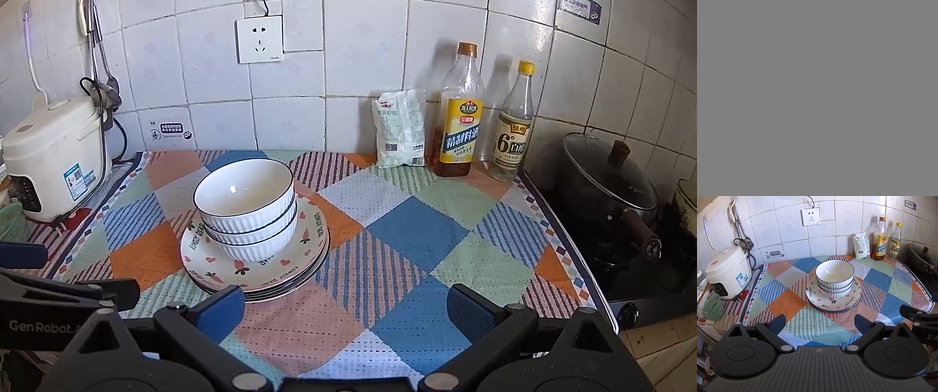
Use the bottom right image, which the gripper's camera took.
1. In the actual world, the bowls at 835,279 is how far from the stacked plates at 833,301?
80 millimeters
2. Now determine: the bowls at 835,279 or point 841,235, which is farther from the camera?
point 841,235
3. Depth check: which is nearer the camera, the stacked plates at 833,301 or the table at 877,280?
the stacked plates
4. Depth reading at point 753,216?
434 millimeters
